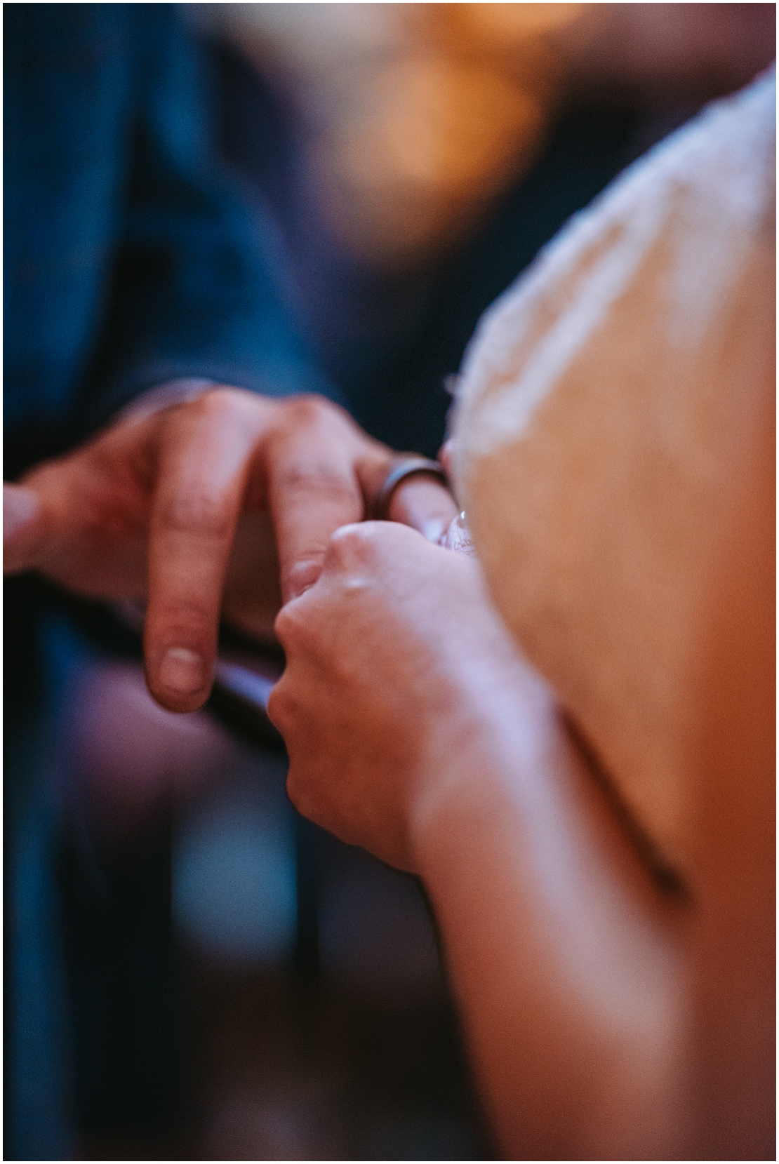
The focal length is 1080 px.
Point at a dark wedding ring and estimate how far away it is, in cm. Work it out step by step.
Position in the image: (401, 478)
Endpoints: (374, 504), (439, 461)
Apparent span = sqrt((439 - 374)^2 + (504 - 461)^2) = 78 px
True span: about 2.0 cm
Depth = focal length * true span / apparent span = 1080 * 2.0 / 78 = 27.7 cm
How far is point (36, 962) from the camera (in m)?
0.352
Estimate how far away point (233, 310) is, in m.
0.385
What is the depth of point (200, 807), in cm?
36.0
